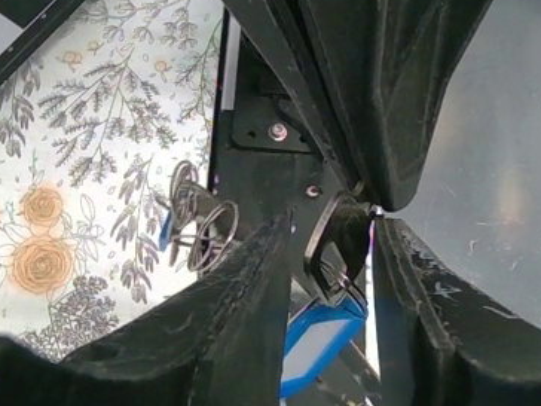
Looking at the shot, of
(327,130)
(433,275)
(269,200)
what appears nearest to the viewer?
(433,275)

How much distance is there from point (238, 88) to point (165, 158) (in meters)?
0.079

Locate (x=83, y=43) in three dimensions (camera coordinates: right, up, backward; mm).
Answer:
(-146, 127, -514)

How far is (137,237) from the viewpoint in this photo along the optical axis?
0.479 m

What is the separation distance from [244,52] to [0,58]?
0.590 feet

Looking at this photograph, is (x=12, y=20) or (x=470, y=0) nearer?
(x=470, y=0)

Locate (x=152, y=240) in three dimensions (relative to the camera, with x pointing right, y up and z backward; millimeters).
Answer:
(-84, -26, -479)

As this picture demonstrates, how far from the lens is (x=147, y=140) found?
0.498 meters

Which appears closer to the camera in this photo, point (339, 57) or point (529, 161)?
point (339, 57)

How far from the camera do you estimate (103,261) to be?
1.550ft

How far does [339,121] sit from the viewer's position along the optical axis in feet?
0.402

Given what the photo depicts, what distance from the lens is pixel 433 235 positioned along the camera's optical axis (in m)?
0.494

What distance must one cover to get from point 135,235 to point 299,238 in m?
0.119

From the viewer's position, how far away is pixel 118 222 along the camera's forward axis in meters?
0.480

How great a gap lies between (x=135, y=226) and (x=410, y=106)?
1.232 ft

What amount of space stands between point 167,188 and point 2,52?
157 mm

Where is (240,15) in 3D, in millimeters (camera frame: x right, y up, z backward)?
(-5, 33, -112)

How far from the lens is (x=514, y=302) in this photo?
19.10 inches

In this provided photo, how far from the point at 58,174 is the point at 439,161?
0.293 metres

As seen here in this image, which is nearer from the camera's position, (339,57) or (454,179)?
(339,57)

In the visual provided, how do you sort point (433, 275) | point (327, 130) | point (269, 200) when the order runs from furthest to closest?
point (269, 200) → point (327, 130) → point (433, 275)

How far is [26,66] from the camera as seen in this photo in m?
0.504

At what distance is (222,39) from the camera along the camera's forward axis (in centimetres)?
52.8
